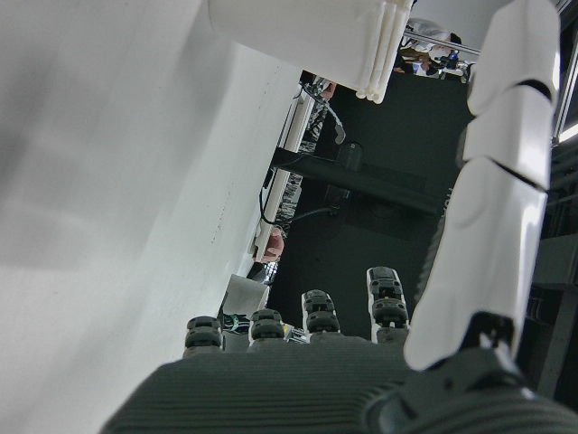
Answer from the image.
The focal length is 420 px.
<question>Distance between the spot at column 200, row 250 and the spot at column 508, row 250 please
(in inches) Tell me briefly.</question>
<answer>Roughly 12.9 in in a straight line.</answer>
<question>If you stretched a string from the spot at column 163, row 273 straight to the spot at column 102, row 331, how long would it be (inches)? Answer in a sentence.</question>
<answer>It's about 2.6 in.</answer>
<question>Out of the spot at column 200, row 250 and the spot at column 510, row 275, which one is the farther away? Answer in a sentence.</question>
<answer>It would be the spot at column 200, row 250.</answer>
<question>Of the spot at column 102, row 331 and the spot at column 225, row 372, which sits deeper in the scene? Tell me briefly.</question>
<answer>Probably the spot at column 102, row 331.</answer>
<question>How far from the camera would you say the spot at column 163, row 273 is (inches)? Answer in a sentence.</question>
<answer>The camera is 12.0 in from the spot at column 163, row 273.</answer>
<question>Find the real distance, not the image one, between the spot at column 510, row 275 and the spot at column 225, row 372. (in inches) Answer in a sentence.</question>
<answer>My estimate is 2.3 in.</answer>
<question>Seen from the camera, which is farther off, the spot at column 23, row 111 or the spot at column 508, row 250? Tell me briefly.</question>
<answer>The spot at column 23, row 111, I'd say.</answer>
